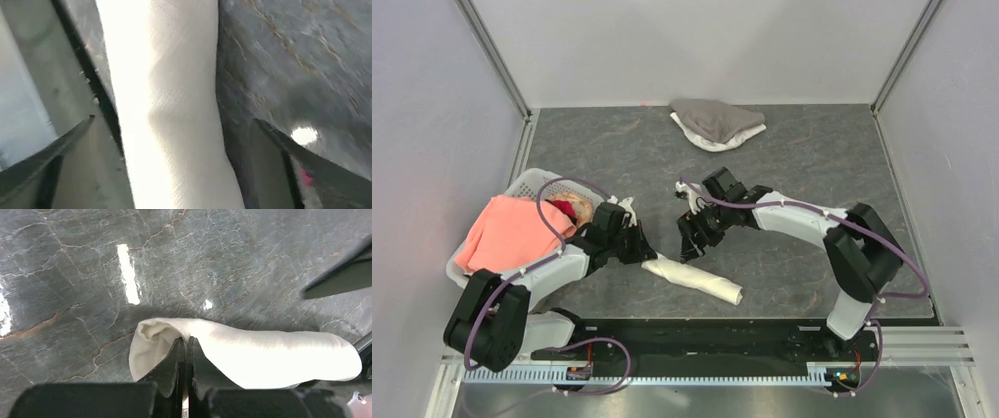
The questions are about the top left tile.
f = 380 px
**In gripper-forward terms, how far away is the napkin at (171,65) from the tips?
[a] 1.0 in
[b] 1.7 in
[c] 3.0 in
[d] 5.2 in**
[a]

